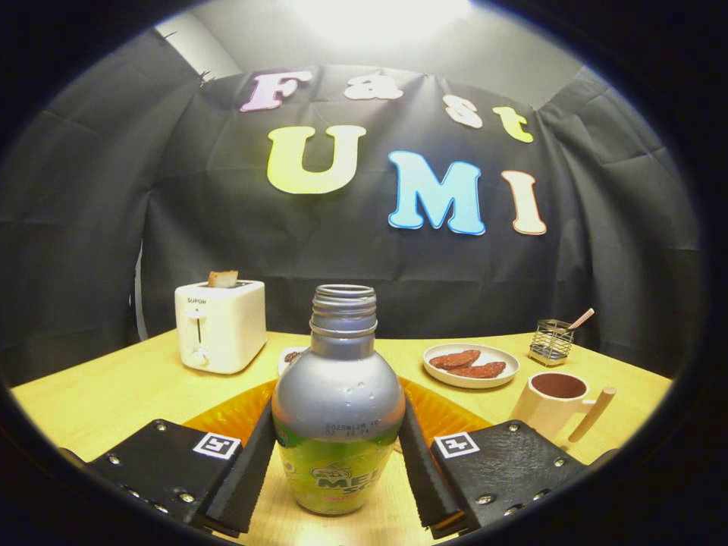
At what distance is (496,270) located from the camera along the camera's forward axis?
74.8cm

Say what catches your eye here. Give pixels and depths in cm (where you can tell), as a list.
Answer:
- small dish [290,357]
- orange coaster [235,413]: 8.7 cm
- white plate [472,365]
- small wire holder [550,343]
- bottle [338,409]: 8.3 cm
- cream cup [549,406]

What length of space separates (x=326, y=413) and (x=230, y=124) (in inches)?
40.66

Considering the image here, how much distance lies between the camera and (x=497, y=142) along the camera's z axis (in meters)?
0.786

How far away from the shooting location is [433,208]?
28.73 inches

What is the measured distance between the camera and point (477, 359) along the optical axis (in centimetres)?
44.5

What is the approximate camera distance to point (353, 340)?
3.82 inches

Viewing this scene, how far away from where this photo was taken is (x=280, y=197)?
26.87 inches

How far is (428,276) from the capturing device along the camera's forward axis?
0.721 metres

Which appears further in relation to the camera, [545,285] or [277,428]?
[545,285]

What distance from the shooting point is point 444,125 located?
29.88 inches

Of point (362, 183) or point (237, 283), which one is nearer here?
point (237, 283)

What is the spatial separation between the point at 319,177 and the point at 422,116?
0.514m

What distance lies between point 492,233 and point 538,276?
10.81 inches

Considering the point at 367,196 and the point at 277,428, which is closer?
the point at 277,428

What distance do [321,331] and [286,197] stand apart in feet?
2.250

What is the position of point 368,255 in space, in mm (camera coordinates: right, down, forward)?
(15, -56, 705)

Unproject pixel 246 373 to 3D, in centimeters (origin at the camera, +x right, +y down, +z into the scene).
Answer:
(-19.6, 19.6, 35.7)
